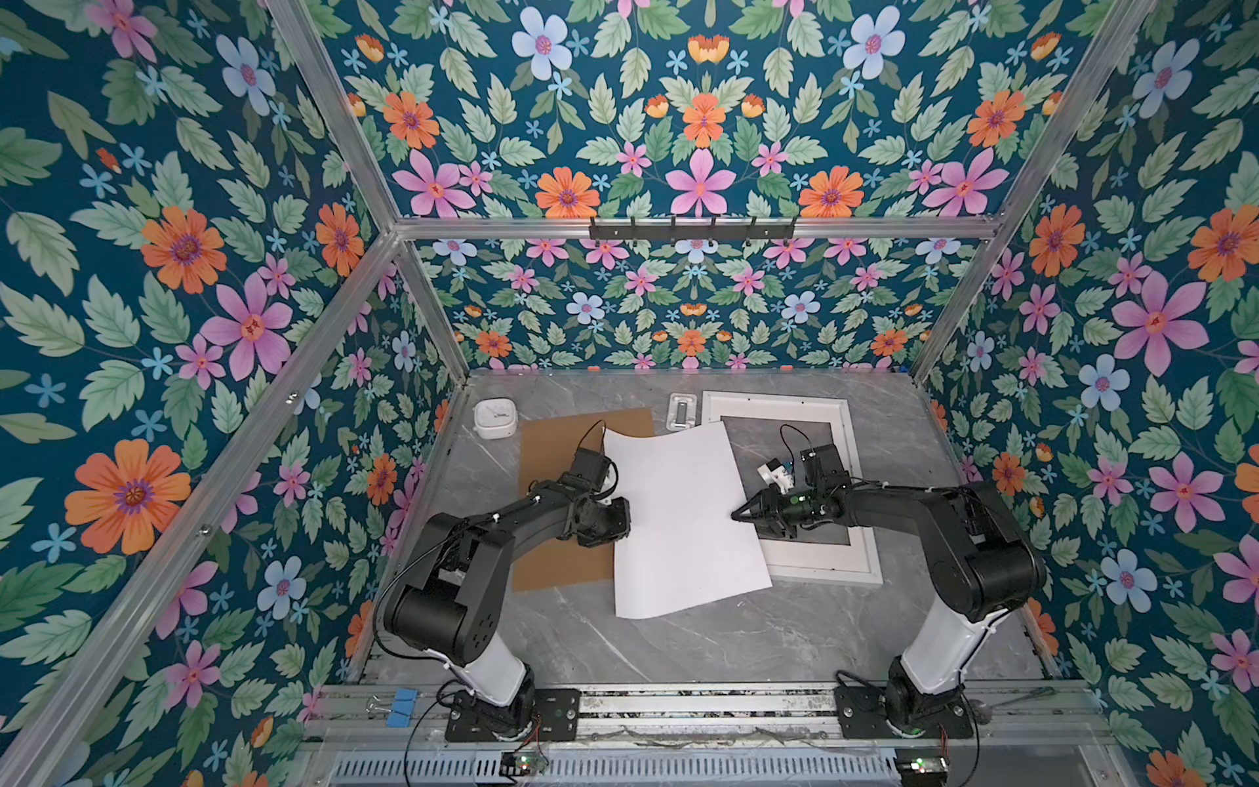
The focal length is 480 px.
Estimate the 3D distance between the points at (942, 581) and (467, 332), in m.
1.08
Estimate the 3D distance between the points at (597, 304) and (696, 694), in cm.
80.9
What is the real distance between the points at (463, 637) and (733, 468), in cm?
63.8
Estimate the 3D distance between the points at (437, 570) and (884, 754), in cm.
69.6
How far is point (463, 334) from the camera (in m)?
1.17
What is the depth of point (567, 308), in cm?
111.4
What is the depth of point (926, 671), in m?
0.62
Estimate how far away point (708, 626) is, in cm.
84.0
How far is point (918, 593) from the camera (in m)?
0.88
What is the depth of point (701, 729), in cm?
74.1
